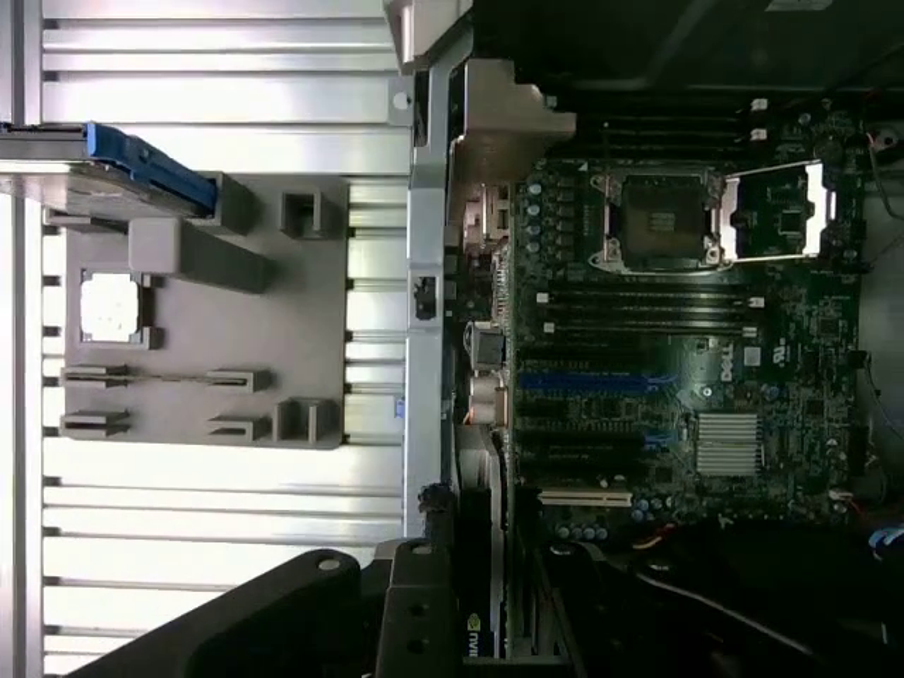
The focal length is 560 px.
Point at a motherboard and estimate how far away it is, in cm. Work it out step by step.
Position in the image: (682, 290)
Edges: (682, 158), (698, 520)
Apparent size = √((698 - 682)² + (520 - 158)²) = 362 px
True size ≈ 26.2 cm
Distance from the camera = focal length × true size / apparent size = 560 × 26.2 / 362 = 40.5 cm
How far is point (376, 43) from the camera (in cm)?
42.0
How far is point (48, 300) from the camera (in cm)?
43.8
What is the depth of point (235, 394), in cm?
42.3
